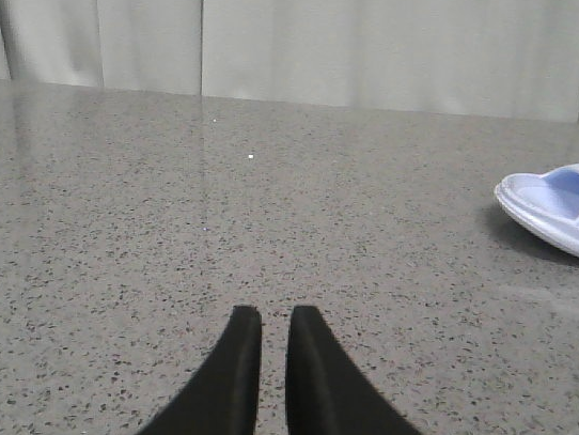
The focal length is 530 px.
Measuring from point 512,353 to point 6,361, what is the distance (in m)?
0.22

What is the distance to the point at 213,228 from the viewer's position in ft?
1.08

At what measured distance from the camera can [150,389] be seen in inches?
8.31

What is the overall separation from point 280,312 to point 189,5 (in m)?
0.43

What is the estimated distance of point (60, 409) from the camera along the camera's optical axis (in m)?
0.20

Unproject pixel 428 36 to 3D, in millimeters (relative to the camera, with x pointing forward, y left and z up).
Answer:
(578, -153, 199)

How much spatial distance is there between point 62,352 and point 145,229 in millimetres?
110

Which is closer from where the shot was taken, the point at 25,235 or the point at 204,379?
the point at 204,379

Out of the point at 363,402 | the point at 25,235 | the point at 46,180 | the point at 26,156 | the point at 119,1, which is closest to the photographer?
the point at 363,402

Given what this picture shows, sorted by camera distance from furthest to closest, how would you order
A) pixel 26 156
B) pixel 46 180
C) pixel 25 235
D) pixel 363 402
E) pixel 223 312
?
1. pixel 26 156
2. pixel 46 180
3. pixel 25 235
4. pixel 223 312
5. pixel 363 402

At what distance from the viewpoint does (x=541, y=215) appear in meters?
0.31

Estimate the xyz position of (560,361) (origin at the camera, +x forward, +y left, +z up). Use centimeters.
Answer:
(24.2, -12.0, -6.4)

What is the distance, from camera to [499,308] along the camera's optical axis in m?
0.28

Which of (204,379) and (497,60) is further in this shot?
(497,60)

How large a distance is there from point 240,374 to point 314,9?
544 millimetres

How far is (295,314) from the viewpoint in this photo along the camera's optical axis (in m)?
0.11

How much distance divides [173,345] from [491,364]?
0.14 meters

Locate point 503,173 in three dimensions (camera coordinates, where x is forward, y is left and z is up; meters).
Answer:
(0.447, -0.179, 0.037)

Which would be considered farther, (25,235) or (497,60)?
(497,60)

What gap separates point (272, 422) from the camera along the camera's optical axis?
0.658ft

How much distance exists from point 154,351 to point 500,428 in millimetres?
142

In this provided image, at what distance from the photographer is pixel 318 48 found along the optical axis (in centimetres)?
58.6

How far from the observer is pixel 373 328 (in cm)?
25.3
